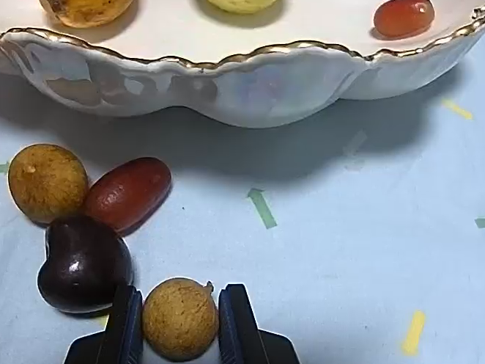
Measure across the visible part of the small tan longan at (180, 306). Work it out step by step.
Physical size ≈ 2.3 cm
Edge pixels: (180, 277), (180, 362)
Apparent size = 362 - 277 = 85 px
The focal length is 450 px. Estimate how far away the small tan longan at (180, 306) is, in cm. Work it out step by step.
Distance from the camera = focal length · physical size / apparent size = 450 · 2.3 / 85 = 12.2 cm
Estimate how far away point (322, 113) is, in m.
0.176
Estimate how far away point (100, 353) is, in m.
0.089
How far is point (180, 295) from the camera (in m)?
0.115
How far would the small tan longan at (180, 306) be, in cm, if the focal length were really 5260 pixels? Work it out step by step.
Distance from the camera = focal length · physical size / apparent size = 5260 · 2.3 / 85 = 142.3 cm
